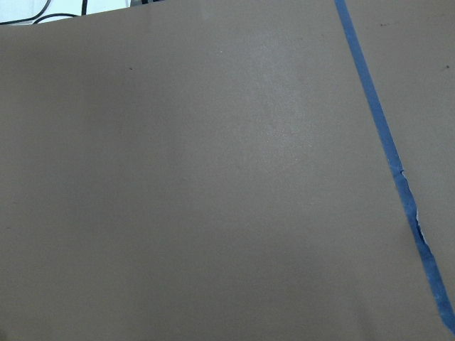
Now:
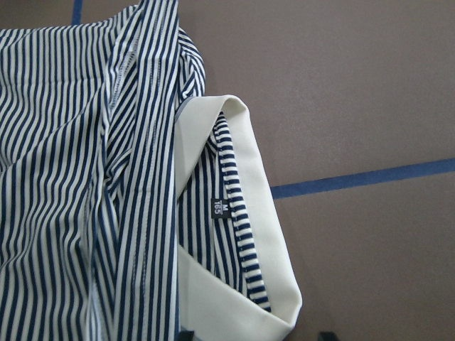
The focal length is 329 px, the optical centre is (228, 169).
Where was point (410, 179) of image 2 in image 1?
out of view
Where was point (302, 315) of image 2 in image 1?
out of view
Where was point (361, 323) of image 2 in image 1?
out of view
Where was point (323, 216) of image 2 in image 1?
out of view
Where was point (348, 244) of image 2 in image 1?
out of view
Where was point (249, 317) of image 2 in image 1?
out of view
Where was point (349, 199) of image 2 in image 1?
out of view
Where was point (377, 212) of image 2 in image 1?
out of view
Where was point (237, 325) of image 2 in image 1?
out of view
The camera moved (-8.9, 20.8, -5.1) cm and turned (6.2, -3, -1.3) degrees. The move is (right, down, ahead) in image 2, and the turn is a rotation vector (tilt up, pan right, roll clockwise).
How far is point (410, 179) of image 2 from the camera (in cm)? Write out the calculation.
In image 1: out of view, so can't triangulate
Depth: about 23.7 cm
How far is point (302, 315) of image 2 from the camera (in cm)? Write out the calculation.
In image 1: out of view, so can't triangulate
Depth: about 20.6 cm
